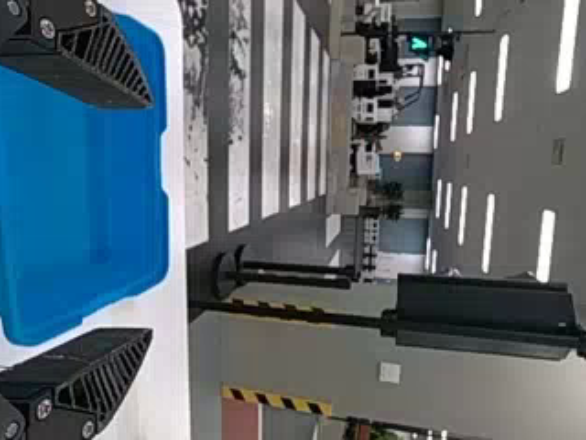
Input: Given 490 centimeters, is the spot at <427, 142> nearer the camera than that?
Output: no
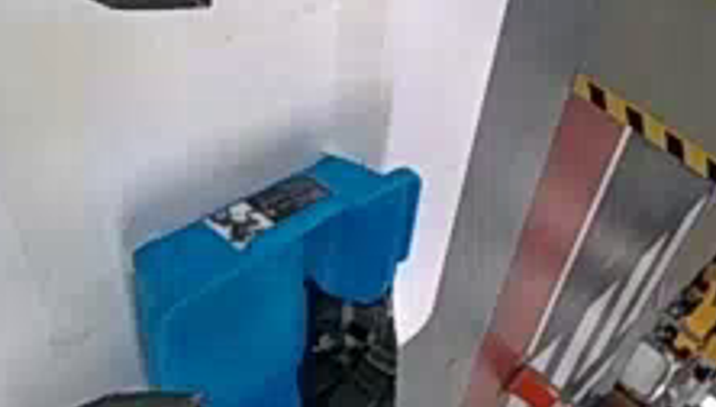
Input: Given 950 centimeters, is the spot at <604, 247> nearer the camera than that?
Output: yes
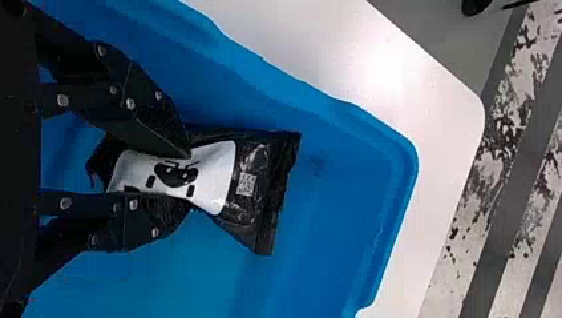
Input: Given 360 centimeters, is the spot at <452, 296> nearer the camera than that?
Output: yes
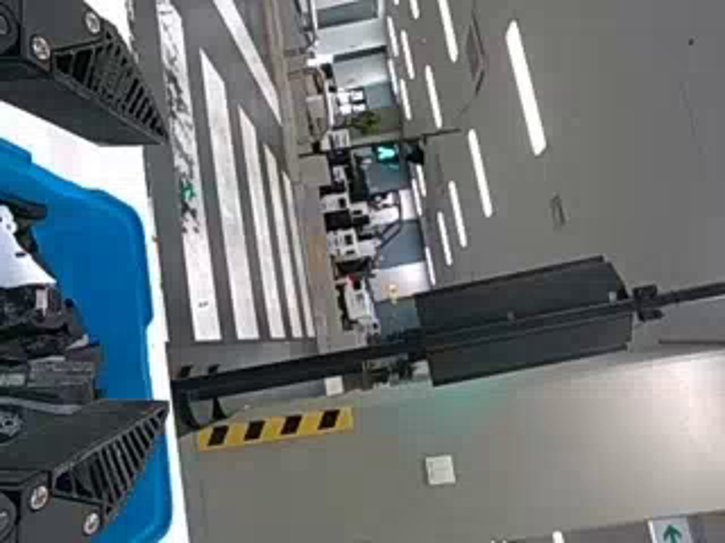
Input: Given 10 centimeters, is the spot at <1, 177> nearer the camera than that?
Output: no
